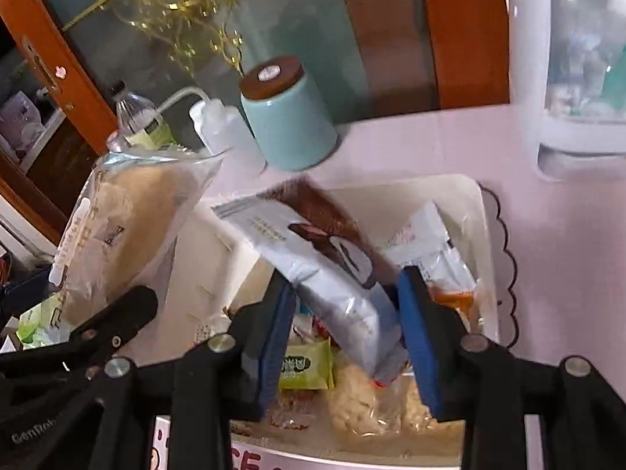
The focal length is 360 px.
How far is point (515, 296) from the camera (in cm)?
30.5
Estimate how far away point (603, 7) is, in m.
0.230
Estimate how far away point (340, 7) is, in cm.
45.3
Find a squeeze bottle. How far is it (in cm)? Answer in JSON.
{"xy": [222, 132], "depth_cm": 45.9}
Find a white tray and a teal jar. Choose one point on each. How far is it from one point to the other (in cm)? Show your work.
White tray: at (477, 219), depth ≈ 29.8 cm
Teal jar: at (286, 121), depth ≈ 44.0 cm
Gap across the image ≈ 22.0 cm
Depth gap = 44.0 - 29.8 = 14.2 cm
Total distance = √(gap across the image² + depth gap²) = √(22.0² + 14.2²) = 26.2 cm
